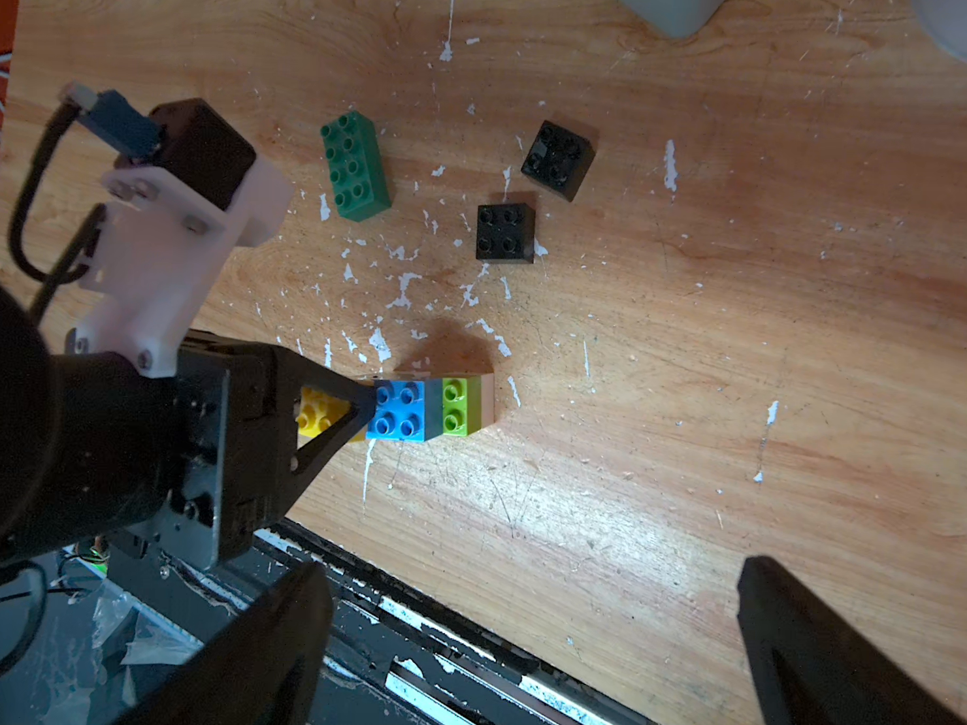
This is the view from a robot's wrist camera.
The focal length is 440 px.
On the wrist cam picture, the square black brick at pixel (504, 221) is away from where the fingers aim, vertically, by 25 millimeters up.
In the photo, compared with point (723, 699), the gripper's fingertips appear higher.
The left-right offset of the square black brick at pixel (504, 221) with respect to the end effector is 20 millimeters to the left.
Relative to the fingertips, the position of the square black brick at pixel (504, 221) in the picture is higher.
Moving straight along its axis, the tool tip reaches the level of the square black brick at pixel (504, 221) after 204 millimeters.
